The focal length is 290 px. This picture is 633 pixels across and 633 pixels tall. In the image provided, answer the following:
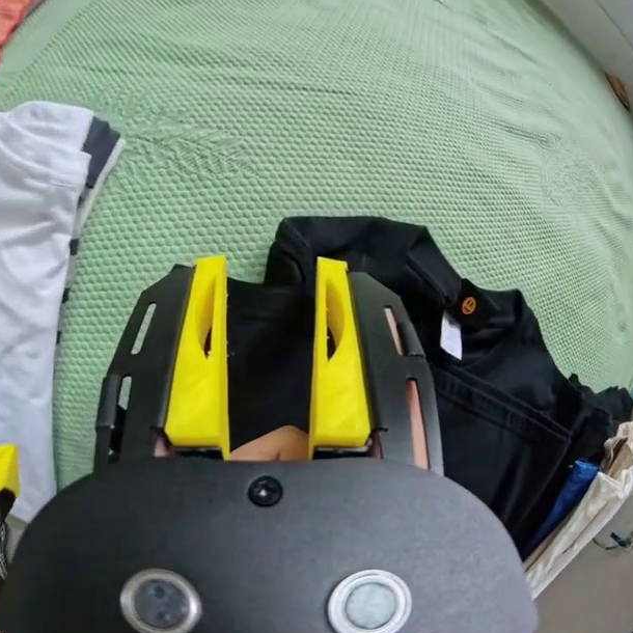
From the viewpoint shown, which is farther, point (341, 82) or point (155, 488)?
point (341, 82)

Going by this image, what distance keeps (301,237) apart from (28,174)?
0.21 m

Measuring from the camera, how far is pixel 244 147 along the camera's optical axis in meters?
0.22

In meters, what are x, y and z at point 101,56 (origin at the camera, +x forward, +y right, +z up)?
(0.174, -0.231, 0.280)

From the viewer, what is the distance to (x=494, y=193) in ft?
0.97

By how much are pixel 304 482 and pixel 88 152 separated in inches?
9.13

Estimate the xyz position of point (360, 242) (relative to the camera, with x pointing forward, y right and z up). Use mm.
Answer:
(237, 38, 61)

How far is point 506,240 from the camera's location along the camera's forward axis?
0.30 m

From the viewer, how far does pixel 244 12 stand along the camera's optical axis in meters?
0.21

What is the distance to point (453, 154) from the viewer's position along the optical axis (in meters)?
0.28

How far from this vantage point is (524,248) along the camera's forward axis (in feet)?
1.01

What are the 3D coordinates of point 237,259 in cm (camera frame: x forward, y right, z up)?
(22.0, -6.3, 4.4)

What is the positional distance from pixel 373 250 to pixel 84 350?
25.7 cm

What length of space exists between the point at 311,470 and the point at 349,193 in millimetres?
236

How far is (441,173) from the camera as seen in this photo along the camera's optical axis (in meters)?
0.27

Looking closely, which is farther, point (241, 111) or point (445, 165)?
point (445, 165)

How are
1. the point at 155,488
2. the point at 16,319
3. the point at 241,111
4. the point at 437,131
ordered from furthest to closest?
1. the point at 437,131
2. the point at 241,111
3. the point at 16,319
4. the point at 155,488

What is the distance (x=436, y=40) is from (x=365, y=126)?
251mm

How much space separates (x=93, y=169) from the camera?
0.514ft

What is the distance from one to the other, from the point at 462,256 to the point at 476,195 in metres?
0.08

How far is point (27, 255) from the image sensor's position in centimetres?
13.5

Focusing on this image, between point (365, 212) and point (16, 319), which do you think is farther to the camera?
point (365, 212)

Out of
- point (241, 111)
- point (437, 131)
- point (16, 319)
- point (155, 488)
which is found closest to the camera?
point (155, 488)
